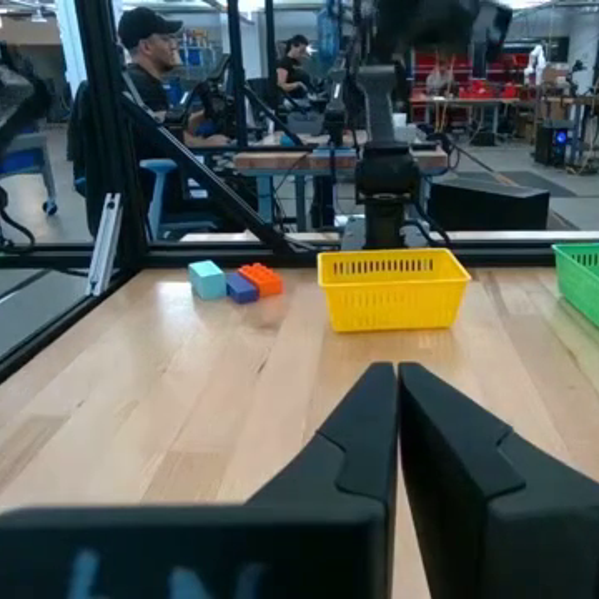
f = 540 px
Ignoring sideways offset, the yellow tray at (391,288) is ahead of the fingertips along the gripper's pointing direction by 406mm.
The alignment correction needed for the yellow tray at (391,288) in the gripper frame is 28mm right and 125mm down.
